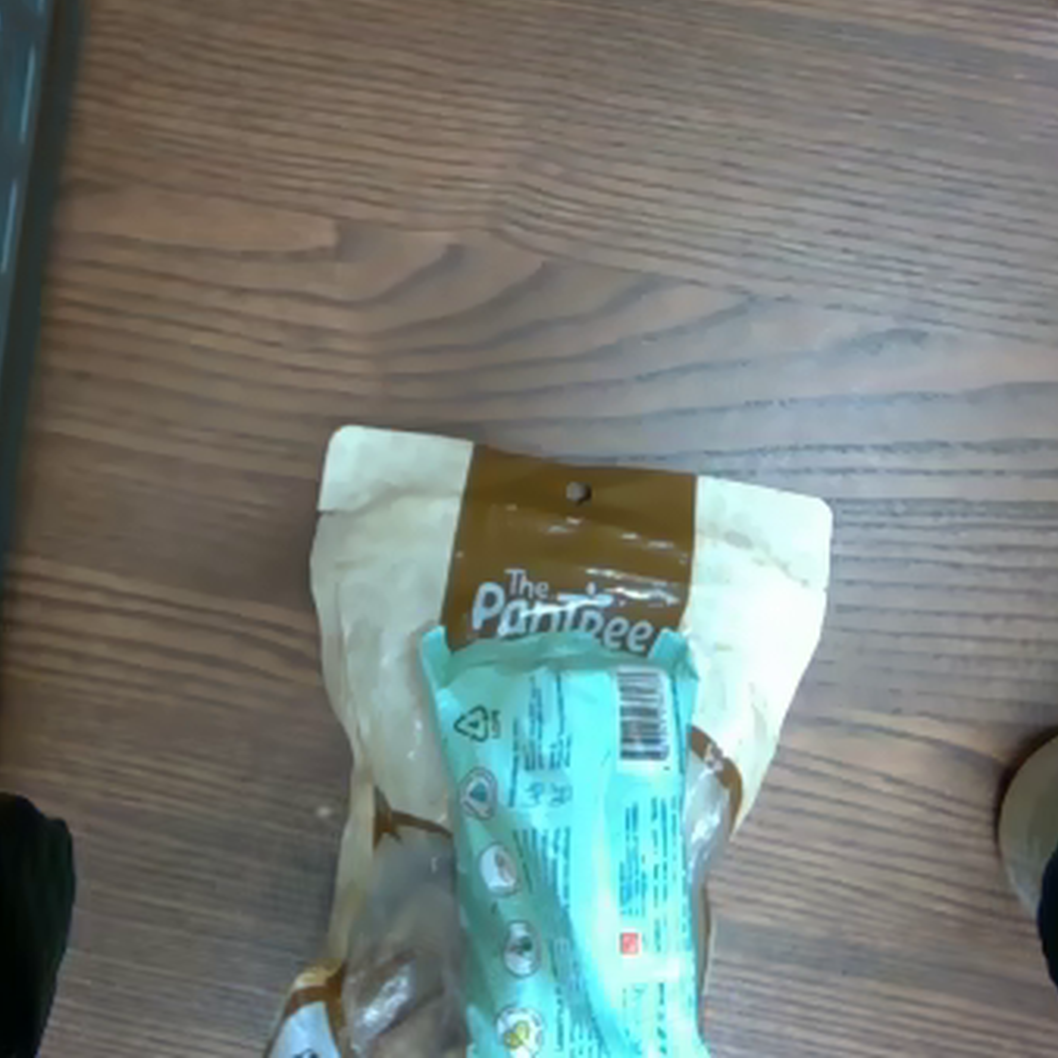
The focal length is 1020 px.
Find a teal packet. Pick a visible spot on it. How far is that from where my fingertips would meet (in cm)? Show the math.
Where the fingertips would meet: pixel (534, 856), depth ≈ 9.5 cm
Teal packet: pixel (564, 712), depth ≈ 26.6 cm
Ahead = object depth − fingertip depth = 26.6 − 9.5 = 17.1 cm
Right of the fingertips ≈ 0.6 cm
Down from the fingertips ≈ 2.2 cm
Straight-line distance = √(ahead² + right² + down²) = √(17.1² + 0.6² + 2.2²) = 17.3 cm
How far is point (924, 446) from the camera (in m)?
0.313
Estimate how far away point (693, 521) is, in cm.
30.2
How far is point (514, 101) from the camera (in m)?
0.318
